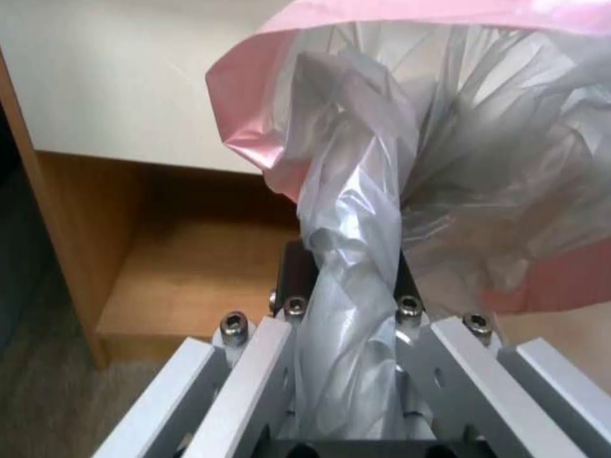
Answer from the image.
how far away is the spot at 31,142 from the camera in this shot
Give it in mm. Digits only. 286
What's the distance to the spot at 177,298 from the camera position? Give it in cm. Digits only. 47.7
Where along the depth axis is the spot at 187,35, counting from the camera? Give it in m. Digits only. 0.245
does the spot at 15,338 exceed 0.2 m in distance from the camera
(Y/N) Y
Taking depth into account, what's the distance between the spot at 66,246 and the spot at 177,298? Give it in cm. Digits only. 16.1
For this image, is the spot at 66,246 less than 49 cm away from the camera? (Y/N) Y
